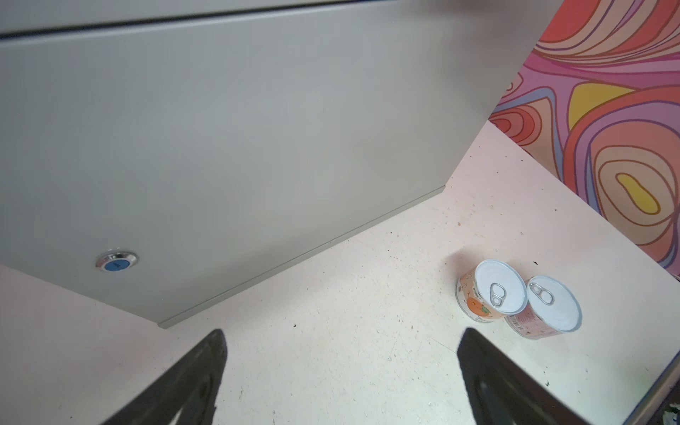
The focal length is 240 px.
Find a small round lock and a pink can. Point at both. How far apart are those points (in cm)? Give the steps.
Small round lock: at (114, 261), depth ≈ 20.3 cm
Pink can: at (551, 316), depth ≈ 32.7 cm
Difference in the image plane ≈ 49.2 cm
Depth difference = 32.7 - 20.3 = 12.4 cm
Distance = √(difference in the image plane² + depth difference²) = √(49.2² + 12.4²) = 50.7 cm
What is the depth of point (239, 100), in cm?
15.8
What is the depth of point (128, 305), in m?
0.257
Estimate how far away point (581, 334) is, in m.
0.378
